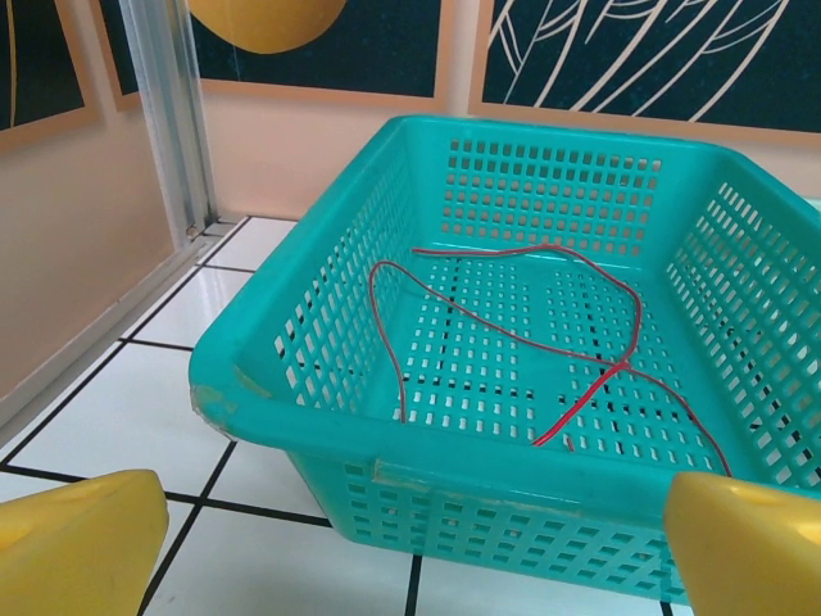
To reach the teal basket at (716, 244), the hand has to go right.
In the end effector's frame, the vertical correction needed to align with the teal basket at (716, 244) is 4 cm down.
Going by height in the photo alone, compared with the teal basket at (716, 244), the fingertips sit lower.
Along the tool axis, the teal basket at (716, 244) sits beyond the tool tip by 26 cm.
